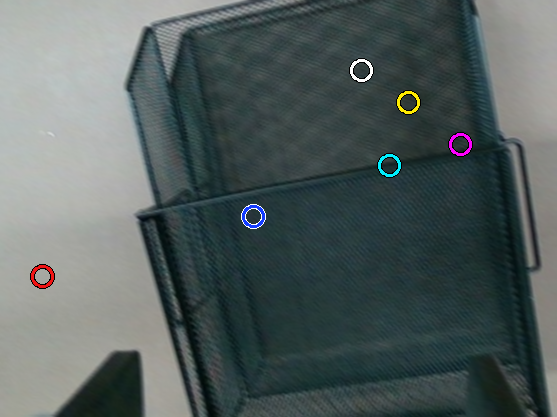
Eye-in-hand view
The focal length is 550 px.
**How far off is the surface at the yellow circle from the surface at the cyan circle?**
14.4 cm.

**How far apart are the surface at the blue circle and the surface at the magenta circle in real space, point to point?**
20.1 cm.

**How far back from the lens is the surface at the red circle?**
59.6 cm.

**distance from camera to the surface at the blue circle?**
52.8 cm.

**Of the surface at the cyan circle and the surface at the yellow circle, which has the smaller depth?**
The surface at the cyan circle.

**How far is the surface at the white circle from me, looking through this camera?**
47.5 cm.

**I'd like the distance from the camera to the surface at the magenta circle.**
47.1 cm.

